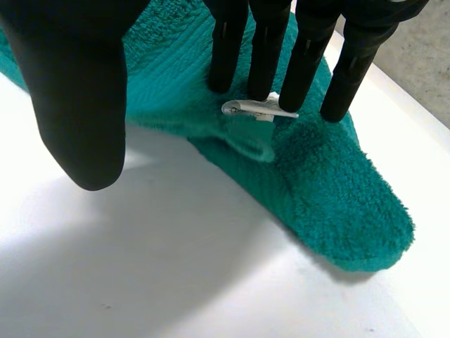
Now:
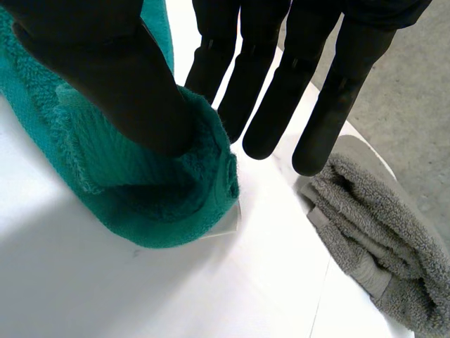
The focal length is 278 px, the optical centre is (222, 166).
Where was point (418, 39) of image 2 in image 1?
out of view
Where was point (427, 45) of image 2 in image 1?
out of view
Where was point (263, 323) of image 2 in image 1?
out of view
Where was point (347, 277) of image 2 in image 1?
out of view
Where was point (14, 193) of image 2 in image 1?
[258, 306]
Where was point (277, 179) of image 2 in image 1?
out of view
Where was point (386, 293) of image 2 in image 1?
out of view
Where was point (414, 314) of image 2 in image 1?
out of view
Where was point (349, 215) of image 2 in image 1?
out of view
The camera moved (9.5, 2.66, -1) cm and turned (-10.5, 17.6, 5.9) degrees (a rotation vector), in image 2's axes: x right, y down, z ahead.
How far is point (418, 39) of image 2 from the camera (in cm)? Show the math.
In image 1: out of view, so can't triangulate
Depth by eye ~ 52.3 cm
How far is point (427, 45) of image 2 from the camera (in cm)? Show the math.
In image 1: out of view, so can't triangulate
Depth by eye ~ 51.9 cm
